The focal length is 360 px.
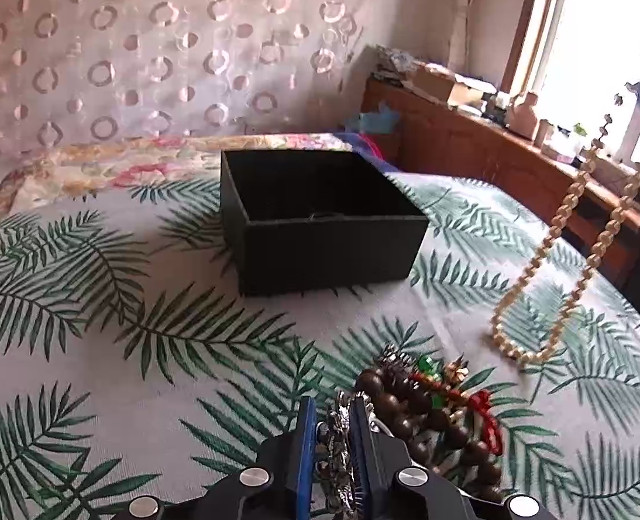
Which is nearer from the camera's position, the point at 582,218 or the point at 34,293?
the point at 34,293

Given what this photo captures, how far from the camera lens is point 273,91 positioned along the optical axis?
1.993 m

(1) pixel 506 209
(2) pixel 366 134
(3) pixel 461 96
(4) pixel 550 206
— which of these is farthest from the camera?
(2) pixel 366 134

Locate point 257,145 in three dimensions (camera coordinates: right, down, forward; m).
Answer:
(-0.238, -0.444, 1.329)

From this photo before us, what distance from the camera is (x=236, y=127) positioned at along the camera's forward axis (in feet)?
6.734

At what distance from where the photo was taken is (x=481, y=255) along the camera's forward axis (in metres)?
0.335

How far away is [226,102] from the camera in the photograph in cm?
192.9

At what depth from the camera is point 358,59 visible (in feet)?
6.758

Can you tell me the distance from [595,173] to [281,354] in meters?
1.756

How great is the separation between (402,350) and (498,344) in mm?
81

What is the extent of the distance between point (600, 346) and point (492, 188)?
0.327 metres

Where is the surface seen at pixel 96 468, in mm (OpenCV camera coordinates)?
(-108, 92, 124)

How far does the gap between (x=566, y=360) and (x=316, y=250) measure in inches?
8.53

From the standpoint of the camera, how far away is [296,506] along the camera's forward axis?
65 mm

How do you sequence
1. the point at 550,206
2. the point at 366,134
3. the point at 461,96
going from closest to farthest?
the point at 550,206 < the point at 461,96 < the point at 366,134

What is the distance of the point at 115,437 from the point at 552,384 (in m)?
0.280

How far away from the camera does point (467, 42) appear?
182.3cm

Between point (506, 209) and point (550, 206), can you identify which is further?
point (550, 206)

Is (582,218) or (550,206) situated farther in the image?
(550,206)

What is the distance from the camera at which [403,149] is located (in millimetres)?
1972

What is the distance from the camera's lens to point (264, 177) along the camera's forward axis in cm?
31.3

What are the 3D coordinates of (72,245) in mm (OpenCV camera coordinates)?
(-211, -21, 256)

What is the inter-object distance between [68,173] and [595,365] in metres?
1.366
